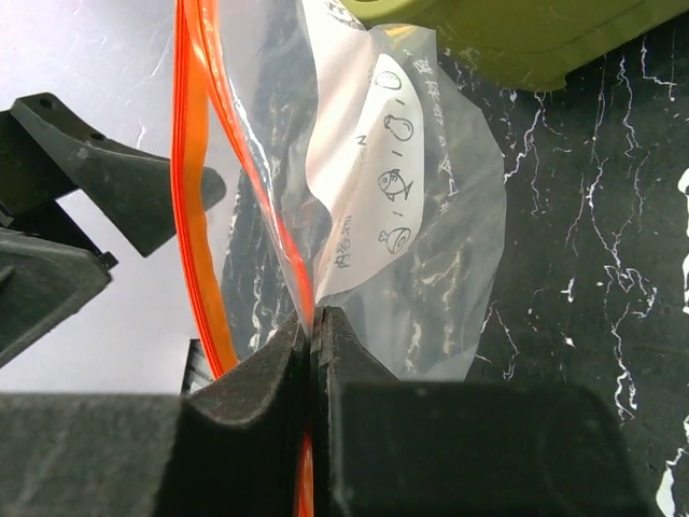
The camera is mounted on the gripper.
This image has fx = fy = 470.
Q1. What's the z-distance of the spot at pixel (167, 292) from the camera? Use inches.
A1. 26.9

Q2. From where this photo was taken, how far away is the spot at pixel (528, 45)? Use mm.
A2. 284

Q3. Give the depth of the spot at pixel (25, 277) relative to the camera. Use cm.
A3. 15.6

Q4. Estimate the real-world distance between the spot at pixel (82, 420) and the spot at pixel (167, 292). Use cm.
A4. 69.7

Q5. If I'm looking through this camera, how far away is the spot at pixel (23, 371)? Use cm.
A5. 57.1

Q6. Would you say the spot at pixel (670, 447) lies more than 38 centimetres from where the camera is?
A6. no

